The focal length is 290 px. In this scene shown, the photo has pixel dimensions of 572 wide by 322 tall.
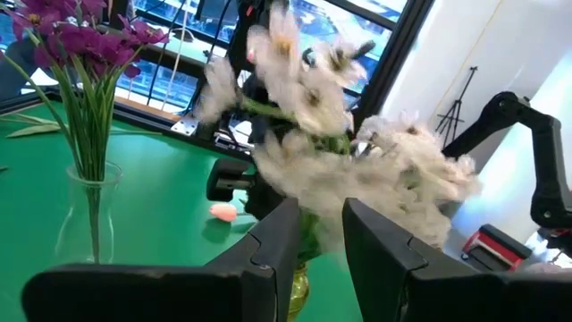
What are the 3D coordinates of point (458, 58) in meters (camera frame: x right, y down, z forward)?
(1.688, -1.047, 2.859)

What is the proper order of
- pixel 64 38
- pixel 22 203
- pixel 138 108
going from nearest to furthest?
1. pixel 64 38
2. pixel 22 203
3. pixel 138 108

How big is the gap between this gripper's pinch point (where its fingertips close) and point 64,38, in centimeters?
24.8

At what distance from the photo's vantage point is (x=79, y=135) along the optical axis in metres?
0.27

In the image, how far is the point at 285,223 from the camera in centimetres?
8.4

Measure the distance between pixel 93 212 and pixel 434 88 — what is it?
332.0cm

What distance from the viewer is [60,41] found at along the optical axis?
22.3 cm

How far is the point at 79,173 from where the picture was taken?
0.934 ft

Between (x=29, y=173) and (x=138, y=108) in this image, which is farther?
(x=138, y=108)

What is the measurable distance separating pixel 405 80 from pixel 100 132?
10.824ft

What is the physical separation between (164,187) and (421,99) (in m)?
3.11

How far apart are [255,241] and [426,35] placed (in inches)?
135.36

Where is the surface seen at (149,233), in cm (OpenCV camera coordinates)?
(-21.6, 10.8, 44.7)

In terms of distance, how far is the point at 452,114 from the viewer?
2.97m

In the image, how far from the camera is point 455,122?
9.766ft

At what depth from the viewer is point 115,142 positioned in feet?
2.13

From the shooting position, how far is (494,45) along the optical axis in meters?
2.72

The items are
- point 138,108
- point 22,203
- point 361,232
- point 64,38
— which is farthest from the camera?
point 138,108

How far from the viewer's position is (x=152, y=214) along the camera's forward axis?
48.9cm

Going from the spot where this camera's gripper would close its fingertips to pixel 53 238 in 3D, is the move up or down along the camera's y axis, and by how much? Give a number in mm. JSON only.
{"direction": "down", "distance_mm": 79}

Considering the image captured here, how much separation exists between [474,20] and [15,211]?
3.49 metres

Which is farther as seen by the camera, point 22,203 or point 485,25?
point 485,25

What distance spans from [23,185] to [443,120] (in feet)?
10.89

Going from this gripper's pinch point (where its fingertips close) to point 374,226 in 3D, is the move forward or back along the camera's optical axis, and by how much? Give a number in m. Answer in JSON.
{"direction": "back", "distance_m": 0.029}

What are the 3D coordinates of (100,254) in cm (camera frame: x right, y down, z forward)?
(-21.3, 10.3, 32.4)

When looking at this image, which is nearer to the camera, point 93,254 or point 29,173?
point 93,254

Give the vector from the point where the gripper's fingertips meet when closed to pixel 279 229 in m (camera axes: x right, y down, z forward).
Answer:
(-0.013, -0.001, -0.030)
